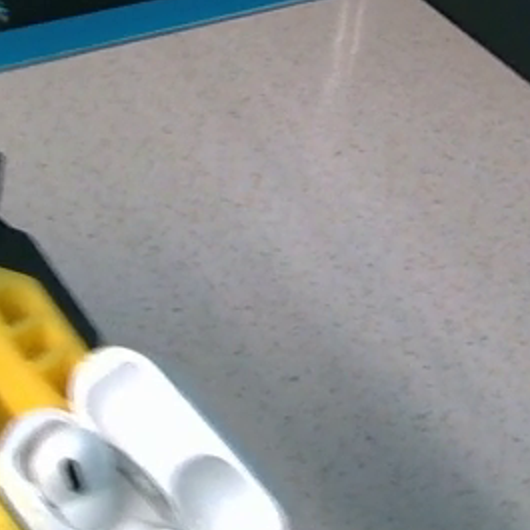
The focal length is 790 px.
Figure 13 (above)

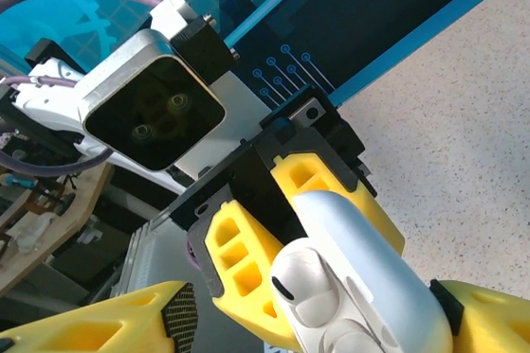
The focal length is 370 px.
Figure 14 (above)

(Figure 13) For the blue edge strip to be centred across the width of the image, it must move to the right.
